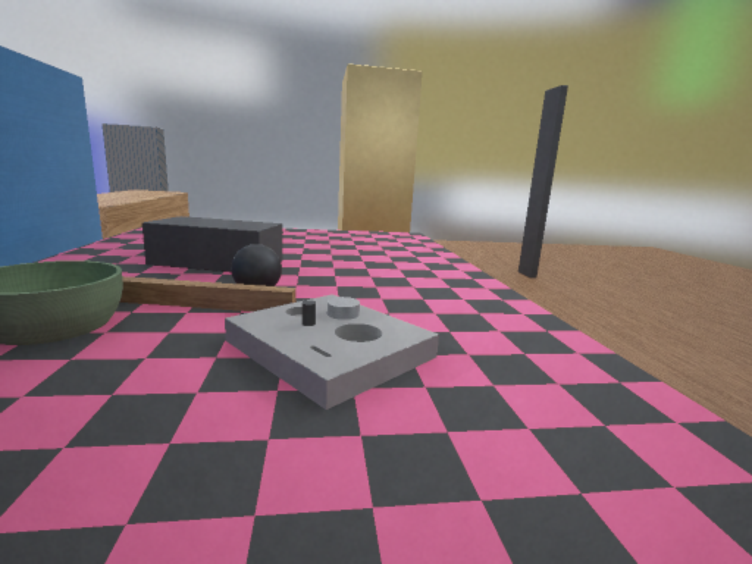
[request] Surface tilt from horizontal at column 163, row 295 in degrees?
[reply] 90
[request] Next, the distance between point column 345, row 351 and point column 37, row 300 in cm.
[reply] 23.1
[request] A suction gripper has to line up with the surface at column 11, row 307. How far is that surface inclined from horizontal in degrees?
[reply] 85
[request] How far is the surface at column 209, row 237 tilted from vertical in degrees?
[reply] 0
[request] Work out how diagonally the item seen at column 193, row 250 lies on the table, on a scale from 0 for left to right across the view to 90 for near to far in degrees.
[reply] 8
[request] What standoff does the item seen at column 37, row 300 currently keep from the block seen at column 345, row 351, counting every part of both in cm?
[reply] 10.2
